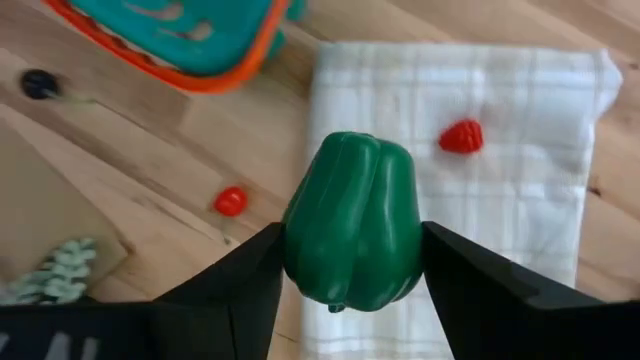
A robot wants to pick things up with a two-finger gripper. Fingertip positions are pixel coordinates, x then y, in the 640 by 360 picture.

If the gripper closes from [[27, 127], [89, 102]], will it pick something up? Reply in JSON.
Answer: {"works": false, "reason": "misses"}

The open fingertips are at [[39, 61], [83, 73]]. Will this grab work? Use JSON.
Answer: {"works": false, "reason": "slips"}

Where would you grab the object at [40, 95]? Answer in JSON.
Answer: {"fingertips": [[14, 98], [77, 72]]}

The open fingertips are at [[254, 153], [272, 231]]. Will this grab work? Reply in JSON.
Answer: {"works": false, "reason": "misses"}

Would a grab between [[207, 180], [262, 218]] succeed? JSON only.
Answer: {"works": true}

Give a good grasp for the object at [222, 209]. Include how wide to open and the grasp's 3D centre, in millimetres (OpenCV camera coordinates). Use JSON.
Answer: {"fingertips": [[222, 176], [249, 222]], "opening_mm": 44, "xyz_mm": [-74, 16, 268]}

